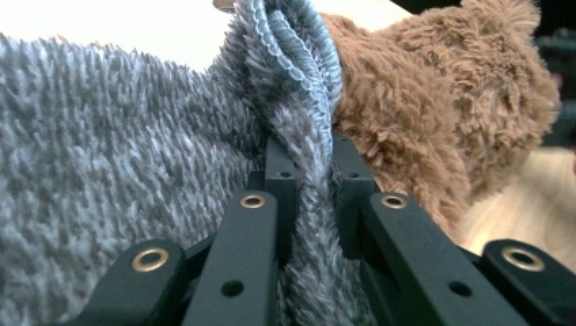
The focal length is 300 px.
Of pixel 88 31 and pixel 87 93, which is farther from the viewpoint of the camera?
pixel 88 31

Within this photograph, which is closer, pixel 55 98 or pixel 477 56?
pixel 55 98

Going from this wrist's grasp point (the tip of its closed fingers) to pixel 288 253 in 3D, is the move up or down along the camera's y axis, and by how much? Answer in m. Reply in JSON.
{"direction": "down", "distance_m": 0.032}

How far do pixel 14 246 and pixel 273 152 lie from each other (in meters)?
0.092

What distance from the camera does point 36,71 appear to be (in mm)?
113

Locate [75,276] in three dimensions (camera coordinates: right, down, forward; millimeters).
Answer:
(-73, 39, 101)

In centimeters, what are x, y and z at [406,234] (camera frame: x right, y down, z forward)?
(2.6, 1.6, 6.5)

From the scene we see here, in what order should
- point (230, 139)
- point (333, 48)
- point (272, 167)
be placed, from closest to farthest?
point (272, 167)
point (333, 48)
point (230, 139)

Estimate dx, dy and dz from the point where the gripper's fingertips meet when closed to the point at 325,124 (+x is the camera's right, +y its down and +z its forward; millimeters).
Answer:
(8, -8, -10)

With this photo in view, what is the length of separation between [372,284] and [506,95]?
0.493 ft

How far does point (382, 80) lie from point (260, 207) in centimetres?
9.7

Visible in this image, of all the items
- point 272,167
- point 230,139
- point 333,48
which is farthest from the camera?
point 230,139

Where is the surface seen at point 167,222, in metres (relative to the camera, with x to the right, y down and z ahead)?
(-0.049, 0.024, 0.120)

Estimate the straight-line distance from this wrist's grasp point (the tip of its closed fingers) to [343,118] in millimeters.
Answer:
43

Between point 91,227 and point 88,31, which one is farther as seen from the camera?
point 88,31

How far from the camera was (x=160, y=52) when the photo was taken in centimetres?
29.6

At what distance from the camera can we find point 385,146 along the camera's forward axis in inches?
5.53

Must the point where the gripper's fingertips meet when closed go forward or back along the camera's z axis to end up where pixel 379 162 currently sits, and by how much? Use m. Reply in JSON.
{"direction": "forward", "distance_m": 0.034}

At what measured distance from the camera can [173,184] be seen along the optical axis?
12.8 centimetres

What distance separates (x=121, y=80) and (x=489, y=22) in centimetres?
19.7

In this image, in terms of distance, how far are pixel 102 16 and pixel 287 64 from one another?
1.043 feet

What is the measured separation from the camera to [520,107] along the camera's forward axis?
0.539ft

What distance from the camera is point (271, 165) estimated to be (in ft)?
0.303

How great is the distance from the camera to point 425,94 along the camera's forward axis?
0.473 feet

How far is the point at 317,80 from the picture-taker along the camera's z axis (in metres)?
0.101

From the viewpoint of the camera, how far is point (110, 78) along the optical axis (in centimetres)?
12.9

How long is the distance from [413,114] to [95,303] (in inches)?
5.43
